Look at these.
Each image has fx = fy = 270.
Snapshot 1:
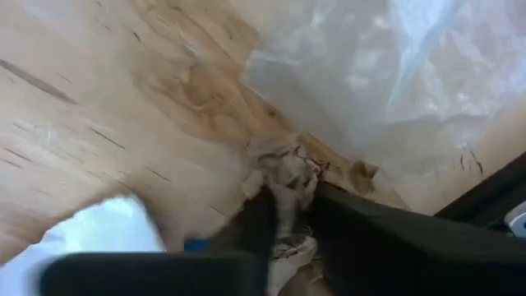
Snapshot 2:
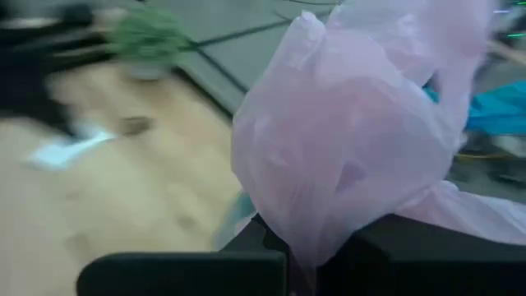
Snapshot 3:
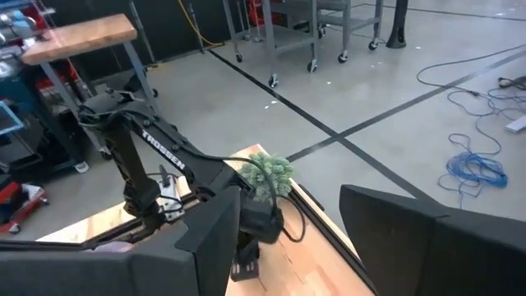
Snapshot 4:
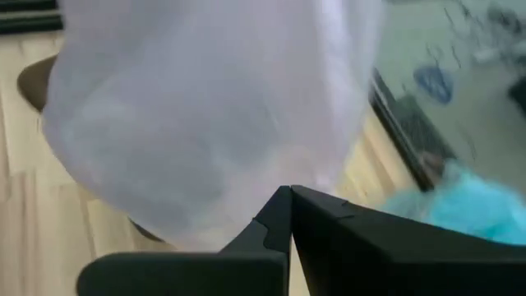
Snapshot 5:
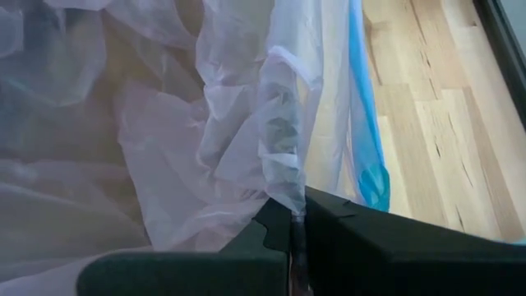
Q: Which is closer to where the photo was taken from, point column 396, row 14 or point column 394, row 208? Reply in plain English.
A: Comparing how far point column 396, row 14 and point column 394, row 208 are from the camera, the nearer is point column 394, row 208.
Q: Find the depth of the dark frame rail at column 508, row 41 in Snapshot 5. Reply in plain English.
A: The camera sees the dark frame rail at column 508, row 41 in Snapshot 5 at a depth of 387 millimetres.
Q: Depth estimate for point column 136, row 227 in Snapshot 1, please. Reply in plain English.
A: Point column 136, row 227 in Snapshot 1 appears at a camera distance of 117 millimetres.
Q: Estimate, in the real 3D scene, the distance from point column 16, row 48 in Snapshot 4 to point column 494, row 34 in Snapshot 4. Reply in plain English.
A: The real-world distance between point column 16, row 48 in Snapshot 4 and point column 494, row 34 in Snapshot 4 is approximately 3193 millimetres.
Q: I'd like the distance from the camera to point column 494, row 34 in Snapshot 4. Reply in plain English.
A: Relative to the camera, point column 494, row 34 in Snapshot 4 sits at a depth of 2318 millimetres.
